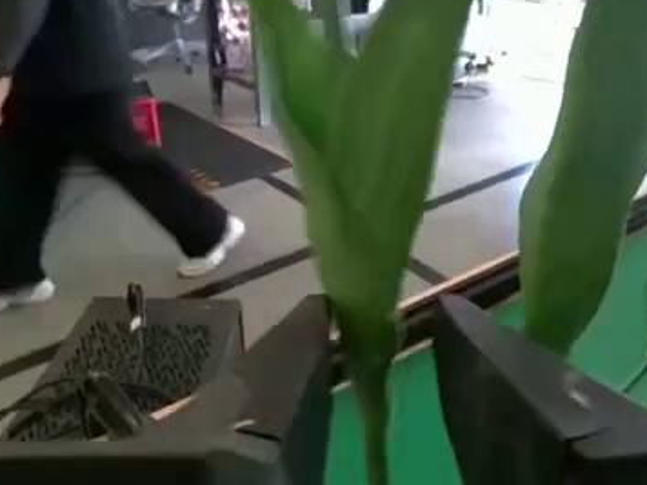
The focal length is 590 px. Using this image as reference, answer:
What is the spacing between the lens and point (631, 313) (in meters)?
0.443

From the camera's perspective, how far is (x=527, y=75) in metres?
4.183

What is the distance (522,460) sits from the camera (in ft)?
0.222

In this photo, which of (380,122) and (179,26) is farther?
(179,26)

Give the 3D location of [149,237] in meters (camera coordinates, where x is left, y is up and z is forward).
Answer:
(0.655, 0.022, 2.230)

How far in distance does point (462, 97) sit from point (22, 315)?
9.621ft

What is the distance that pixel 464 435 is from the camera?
0.088 meters

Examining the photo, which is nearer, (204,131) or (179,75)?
(204,131)

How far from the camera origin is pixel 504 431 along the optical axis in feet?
0.238

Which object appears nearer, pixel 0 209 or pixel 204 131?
pixel 0 209

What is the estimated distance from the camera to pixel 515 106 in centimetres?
358.1

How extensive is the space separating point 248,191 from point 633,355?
223.0cm

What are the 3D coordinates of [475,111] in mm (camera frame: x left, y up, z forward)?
(-917, 793, 3529)

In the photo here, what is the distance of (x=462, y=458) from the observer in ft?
0.291

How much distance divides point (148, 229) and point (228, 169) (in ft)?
1.941

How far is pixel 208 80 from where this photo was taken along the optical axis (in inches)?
159.95

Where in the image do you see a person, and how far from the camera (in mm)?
(49, 89), 1383 mm

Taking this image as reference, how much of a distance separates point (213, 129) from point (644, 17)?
3.261m
